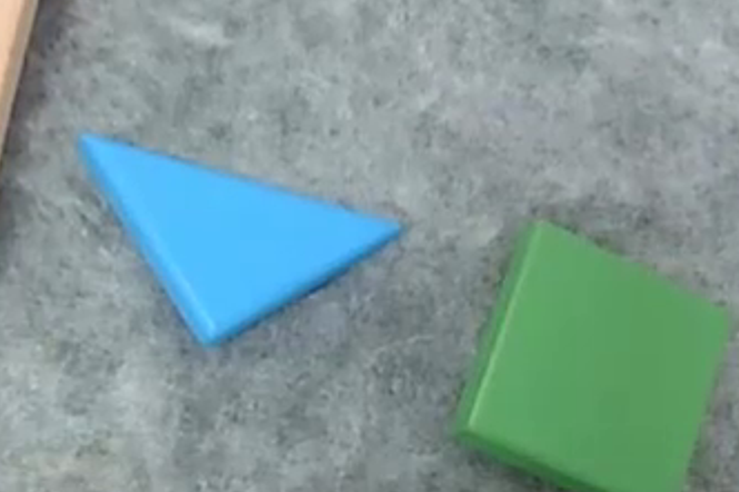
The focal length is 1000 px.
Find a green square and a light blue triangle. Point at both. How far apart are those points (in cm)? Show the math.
Green square: at (595, 366), depth ≈ 15.2 cm
Light blue triangle: at (230, 243), depth ≈ 14.4 cm
Gap in the image plane ≈ 5.7 cm
Depth gap = 15.2 − 14.4 = 0.8 cm
Straight-line distance = √(gap in the image plane² + depth gap²) = √(5.7² + 0.8²) = 5.8 cm
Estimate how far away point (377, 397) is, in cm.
15.3
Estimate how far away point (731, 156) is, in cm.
17.6
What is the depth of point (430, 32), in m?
0.167
